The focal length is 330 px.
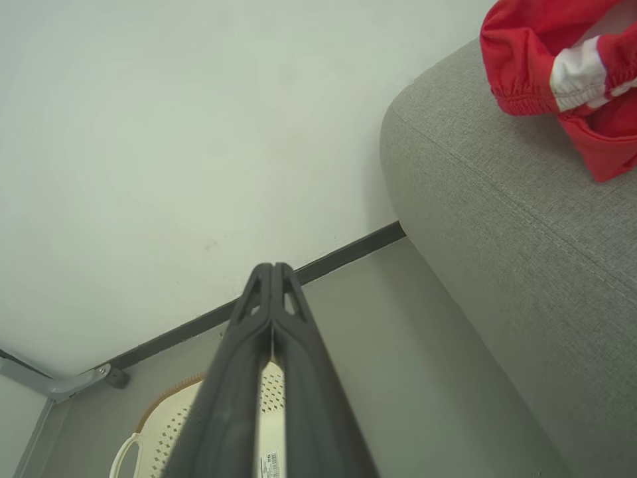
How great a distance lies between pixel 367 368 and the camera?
1.812ft

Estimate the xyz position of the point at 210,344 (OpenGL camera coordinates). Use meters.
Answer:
(-0.263, -0.258, -0.757)

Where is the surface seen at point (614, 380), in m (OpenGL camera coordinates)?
(0.165, -0.079, -0.182)

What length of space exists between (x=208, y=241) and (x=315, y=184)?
246 mm

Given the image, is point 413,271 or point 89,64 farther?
point 413,271

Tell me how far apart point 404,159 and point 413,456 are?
39.9 centimetres

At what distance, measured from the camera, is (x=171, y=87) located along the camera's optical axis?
19.10 inches

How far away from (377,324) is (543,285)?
1.325 ft

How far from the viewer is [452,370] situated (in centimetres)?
49.3

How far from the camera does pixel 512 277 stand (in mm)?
251

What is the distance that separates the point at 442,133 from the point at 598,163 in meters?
0.17

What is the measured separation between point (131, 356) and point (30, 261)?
0.35 m

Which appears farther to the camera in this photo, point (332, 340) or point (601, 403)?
point (332, 340)

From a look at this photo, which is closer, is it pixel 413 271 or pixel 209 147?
pixel 209 147

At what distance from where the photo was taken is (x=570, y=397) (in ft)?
0.72

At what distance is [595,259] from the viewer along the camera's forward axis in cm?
19.4

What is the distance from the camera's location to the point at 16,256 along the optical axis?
0.59 m

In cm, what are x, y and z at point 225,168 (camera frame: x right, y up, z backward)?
(-16.4, 12.3, -57.0)

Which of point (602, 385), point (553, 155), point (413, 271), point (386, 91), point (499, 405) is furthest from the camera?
point (413, 271)

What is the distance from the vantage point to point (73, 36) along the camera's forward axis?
1.401ft

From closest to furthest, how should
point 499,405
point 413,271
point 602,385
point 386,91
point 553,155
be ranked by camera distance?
point 602,385 < point 553,155 < point 499,405 < point 386,91 < point 413,271

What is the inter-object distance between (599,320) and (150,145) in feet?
1.93

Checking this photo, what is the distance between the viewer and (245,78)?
0.50 metres
